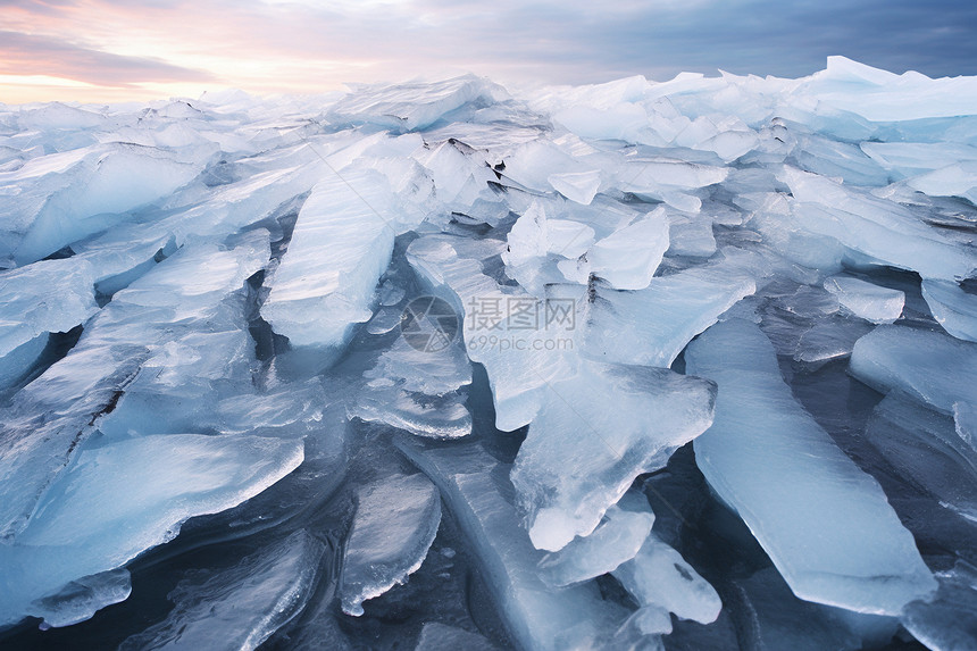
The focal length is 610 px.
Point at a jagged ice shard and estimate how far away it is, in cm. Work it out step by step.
Position in the image: (800, 483)
Edge pixels: (698, 340), (893, 612)
Apparent size = sqrt((893 - 698)^2 + (612 - 340)^2) = 335 px
Real size: about 85.0 cm
Distance = focal length * real size / apparent size = 610 * 85.0 / 335 = 154.8 cm
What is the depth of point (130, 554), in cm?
149.5
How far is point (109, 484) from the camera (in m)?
1.616
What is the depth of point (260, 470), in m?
1.655
